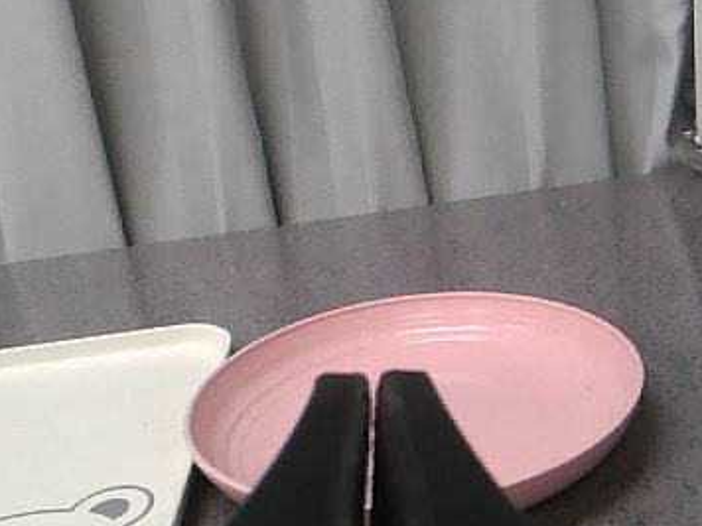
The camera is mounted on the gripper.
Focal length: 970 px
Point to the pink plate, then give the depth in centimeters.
(523, 385), 45 centimetres

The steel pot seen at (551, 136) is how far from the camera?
No steel pot in view, so I can't say.

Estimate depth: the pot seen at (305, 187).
I can't find the pot in this picture.

